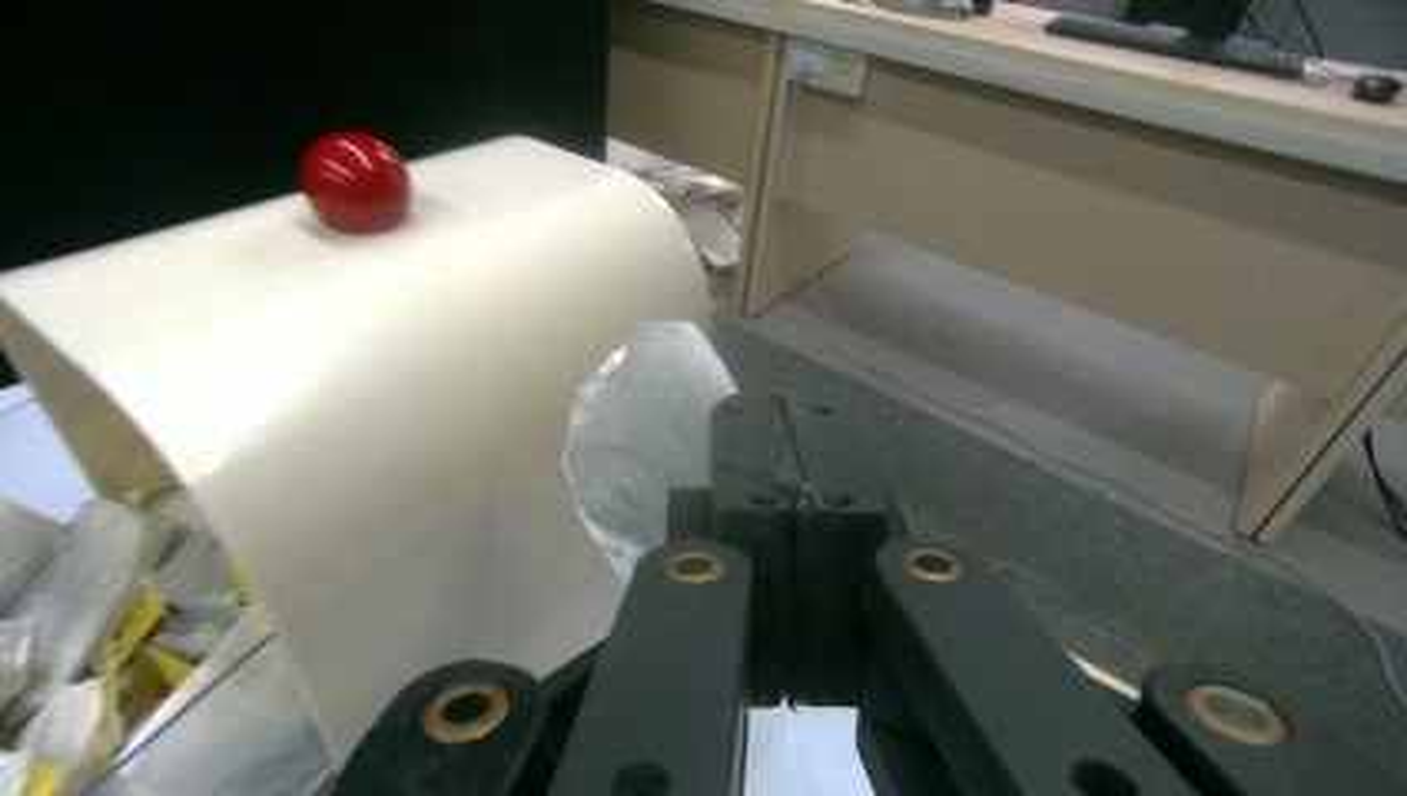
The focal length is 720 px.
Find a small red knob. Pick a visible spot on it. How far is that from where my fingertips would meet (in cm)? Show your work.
Where the fingertips would meet: at (759, 439), depth: about 11.2 cm
Small red knob: at (353, 177), depth: about 17.8 cm
Ahead = object depth - fingertip depth = 17.8 - 11.2 = 6.6 cm
Right of the fingertips: about -9.5 cm
Down from the fingertips: about -6.1 cm
Total distance = sqrt(ahead^2 + right^2 + down^2) = sqrt(6.6^2 + (-9.5)^2 + (-6.1)^2) = 13.1 cm
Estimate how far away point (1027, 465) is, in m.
1.52
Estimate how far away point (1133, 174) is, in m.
1.25
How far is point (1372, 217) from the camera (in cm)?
109.8
